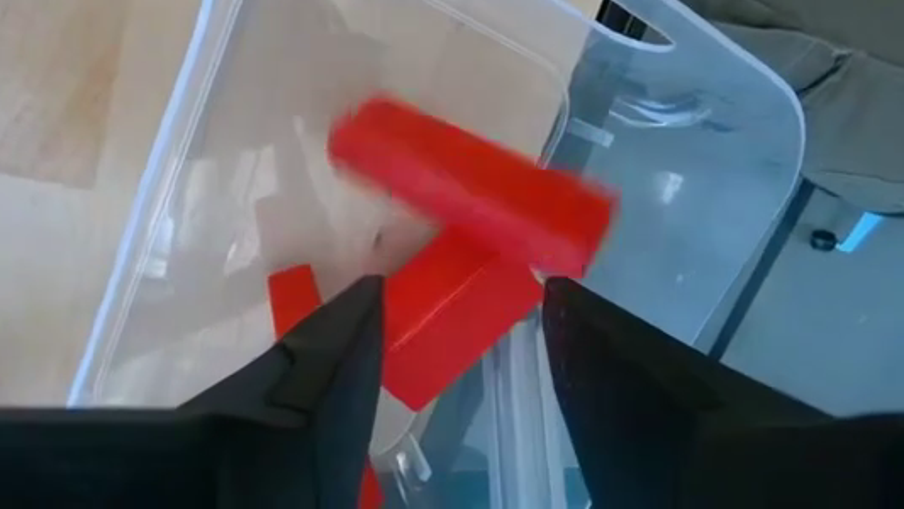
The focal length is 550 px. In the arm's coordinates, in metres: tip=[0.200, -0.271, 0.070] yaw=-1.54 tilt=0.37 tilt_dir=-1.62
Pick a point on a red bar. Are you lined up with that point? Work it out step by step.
Red bar: at (462, 294)
Going straight down, the gripper lands at: (362, 177)
Offset right in the picture ≈ 0.022 m
Offset up in the picture ≈ -0.031 m
Picture right, in the arm's axes = (cos(yaw), sin(yaw)) = (cos(-1.54), sin(-1.54)) = (0.031, -1.000)
Picture up, in the arm's axes = (-sin(yaw), cos(yaw)) = (1.000, 0.031)
Move = offset right · picture right + offset up · picture up = 0.022 · (0.031, -1.000) + (-0.031) · (1.000, 0.031) = (-0.030, -0.023) m
Target = tip + move = (0.200, -0.271) + (-0.030, -0.023) = (0.170, -0.294) m
Length of the move = √((-0.030)² + (-0.023)²) = 0.038 m
Lined up (within 0.02 m)? 0.038 ≥ 0.02, so no
